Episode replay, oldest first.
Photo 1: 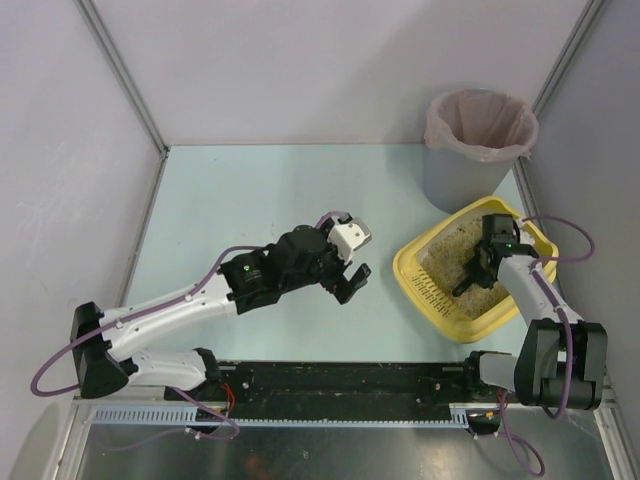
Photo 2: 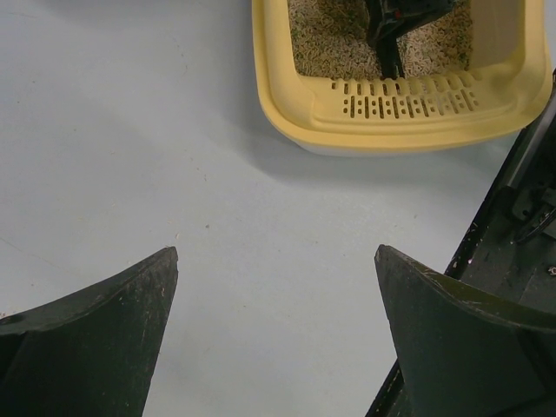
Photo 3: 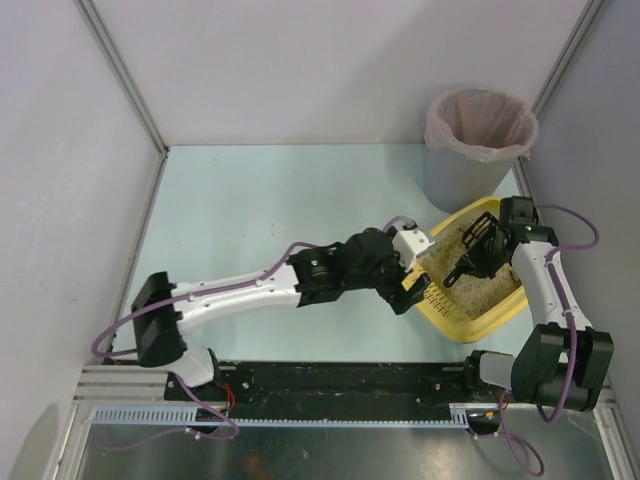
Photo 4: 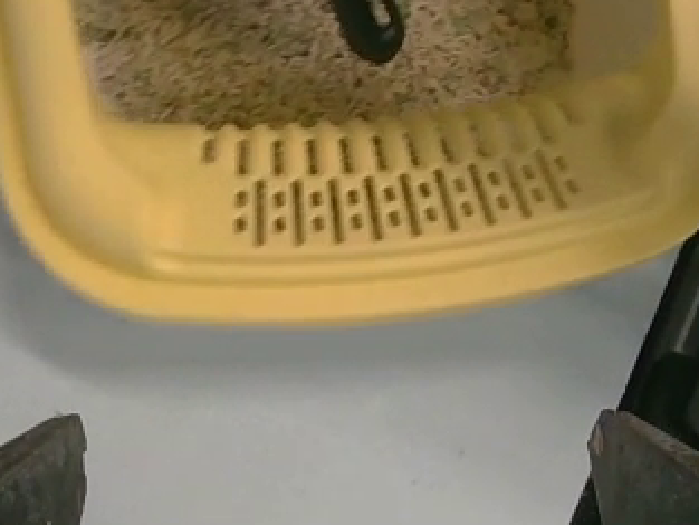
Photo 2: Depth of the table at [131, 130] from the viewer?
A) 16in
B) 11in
A)
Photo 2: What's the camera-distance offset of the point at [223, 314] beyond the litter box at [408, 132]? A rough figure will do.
2in
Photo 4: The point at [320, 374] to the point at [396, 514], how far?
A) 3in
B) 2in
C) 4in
A)
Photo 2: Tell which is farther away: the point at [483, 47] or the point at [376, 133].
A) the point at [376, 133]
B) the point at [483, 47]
B)
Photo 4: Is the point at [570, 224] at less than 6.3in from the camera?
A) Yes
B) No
B)
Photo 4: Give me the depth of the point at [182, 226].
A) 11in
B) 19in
A)
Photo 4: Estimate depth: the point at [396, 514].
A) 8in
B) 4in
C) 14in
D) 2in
C)
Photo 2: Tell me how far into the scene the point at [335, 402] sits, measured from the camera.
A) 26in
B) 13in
B)
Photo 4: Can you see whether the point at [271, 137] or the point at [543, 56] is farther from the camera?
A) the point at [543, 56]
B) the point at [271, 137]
A)
